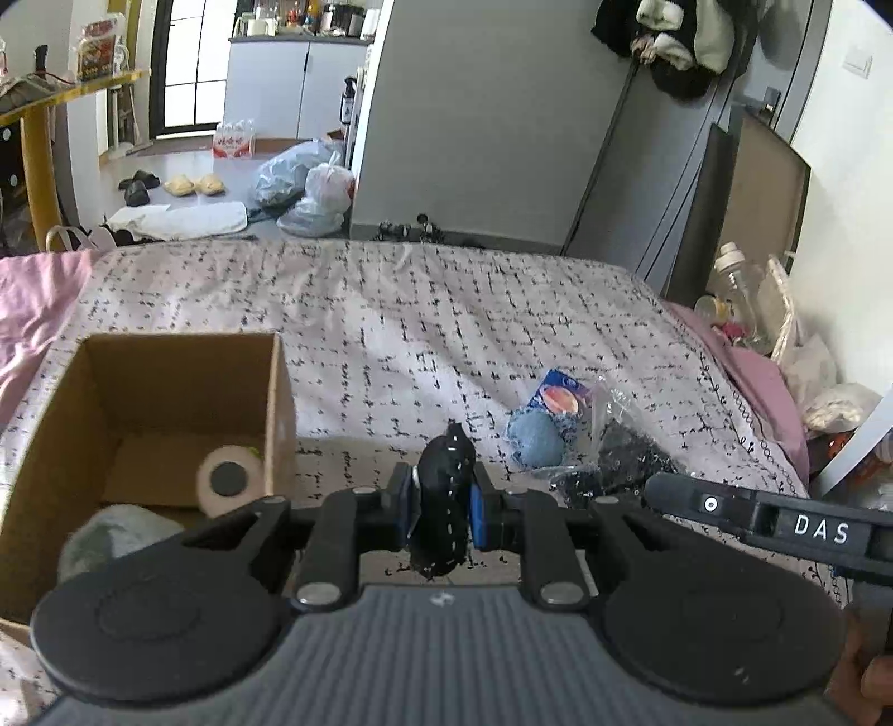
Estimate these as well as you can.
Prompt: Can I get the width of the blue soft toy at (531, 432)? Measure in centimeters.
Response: roughly 4.2 cm

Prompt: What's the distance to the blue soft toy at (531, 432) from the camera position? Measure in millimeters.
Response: Its depth is about 341 mm.

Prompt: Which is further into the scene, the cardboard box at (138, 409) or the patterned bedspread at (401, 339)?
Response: My answer is the patterned bedspread.

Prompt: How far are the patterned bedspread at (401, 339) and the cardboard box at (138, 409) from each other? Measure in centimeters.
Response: 26.2 cm

